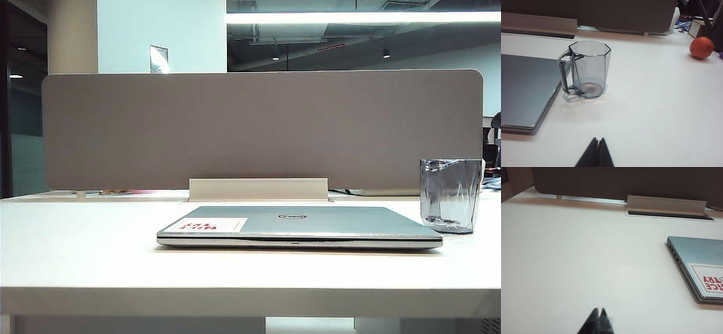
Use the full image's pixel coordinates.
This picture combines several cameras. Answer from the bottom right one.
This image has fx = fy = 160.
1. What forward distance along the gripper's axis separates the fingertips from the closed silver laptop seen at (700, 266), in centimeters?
The closed silver laptop seen at (700, 266) is 22.6 centimeters ahead.
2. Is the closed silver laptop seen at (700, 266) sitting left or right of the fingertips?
Right for the closed silver laptop seen at (700, 266).
